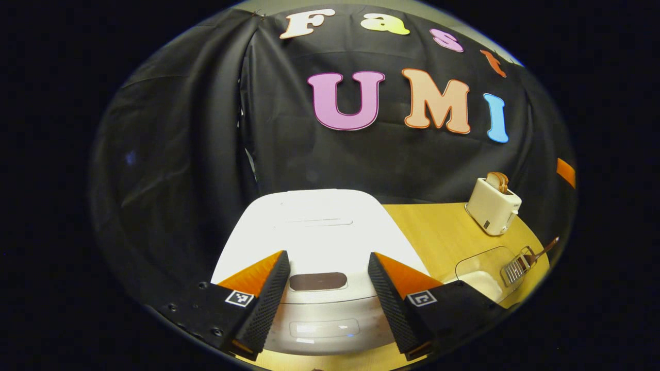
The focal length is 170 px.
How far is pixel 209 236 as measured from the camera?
49.2 centimetres

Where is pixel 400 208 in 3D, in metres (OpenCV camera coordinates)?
(0.264, 0.094, 0.570)

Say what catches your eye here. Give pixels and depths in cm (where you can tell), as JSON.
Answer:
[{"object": "wooden spoon", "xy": [544, 250]}, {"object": "cream toaster", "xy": [494, 206]}, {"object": "white rice cooker", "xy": [319, 226]}, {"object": "metal chopstick holder", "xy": [515, 269]}, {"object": "wooden table", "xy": [433, 232], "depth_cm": 42.4}]

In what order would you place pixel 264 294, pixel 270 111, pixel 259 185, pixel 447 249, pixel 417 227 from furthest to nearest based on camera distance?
pixel 259 185 > pixel 270 111 > pixel 417 227 > pixel 447 249 > pixel 264 294

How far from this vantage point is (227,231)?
59.1 centimetres

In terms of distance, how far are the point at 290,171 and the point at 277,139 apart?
0.529ft

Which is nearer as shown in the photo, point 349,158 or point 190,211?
point 190,211

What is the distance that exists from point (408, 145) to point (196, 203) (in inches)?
31.88

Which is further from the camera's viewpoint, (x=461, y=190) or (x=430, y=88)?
(x=461, y=190)

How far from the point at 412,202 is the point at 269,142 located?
68.7 cm

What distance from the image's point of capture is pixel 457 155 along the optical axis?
1.780 ft

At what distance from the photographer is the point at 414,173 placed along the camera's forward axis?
61.8 cm

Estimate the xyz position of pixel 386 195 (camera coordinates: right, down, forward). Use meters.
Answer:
(0.250, 0.043, 0.686)

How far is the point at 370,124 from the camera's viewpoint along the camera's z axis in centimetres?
55.6

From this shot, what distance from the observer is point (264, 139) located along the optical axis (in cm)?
61.2

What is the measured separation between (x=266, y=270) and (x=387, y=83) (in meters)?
0.674

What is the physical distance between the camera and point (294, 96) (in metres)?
0.557

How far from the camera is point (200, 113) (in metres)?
0.378
